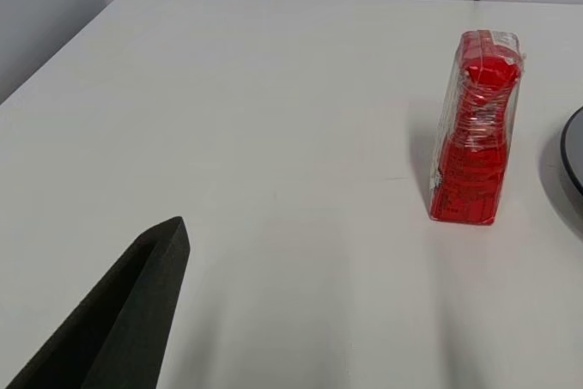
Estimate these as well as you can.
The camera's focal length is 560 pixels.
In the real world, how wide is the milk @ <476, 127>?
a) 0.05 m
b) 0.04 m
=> b)
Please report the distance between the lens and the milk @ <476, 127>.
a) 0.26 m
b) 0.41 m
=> a)
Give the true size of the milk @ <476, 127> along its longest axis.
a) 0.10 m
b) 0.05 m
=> a)
